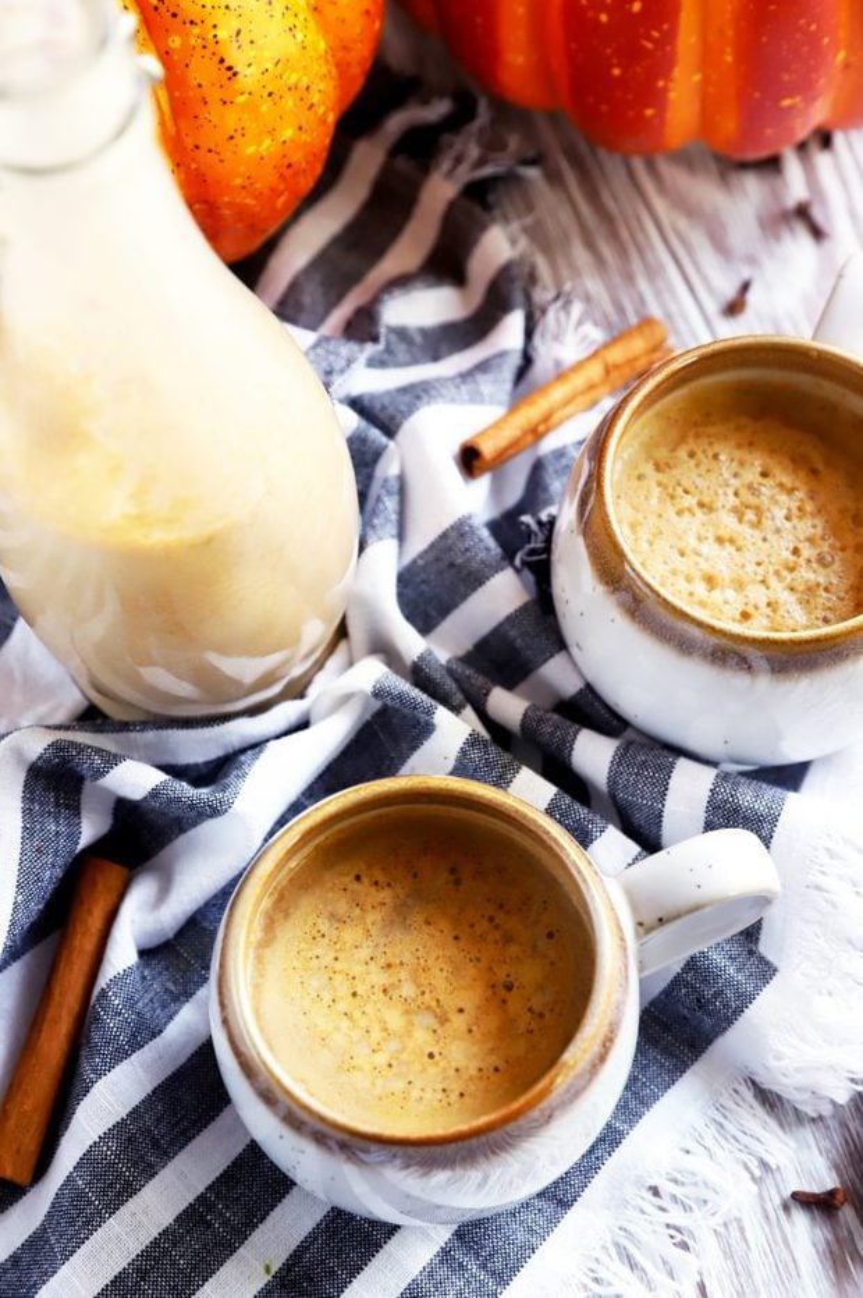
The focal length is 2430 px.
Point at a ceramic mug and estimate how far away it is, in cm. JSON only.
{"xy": [494, 951], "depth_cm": 54.2}
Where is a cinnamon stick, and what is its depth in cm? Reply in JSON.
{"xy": [565, 394], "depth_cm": 63.0}
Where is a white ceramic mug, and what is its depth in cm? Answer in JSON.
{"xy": [553, 1098], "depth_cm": 49.3}
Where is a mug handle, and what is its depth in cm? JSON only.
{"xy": [698, 894], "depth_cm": 51.5}
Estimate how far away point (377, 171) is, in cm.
66.9
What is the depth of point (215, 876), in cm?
57.6
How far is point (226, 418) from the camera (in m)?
0.506
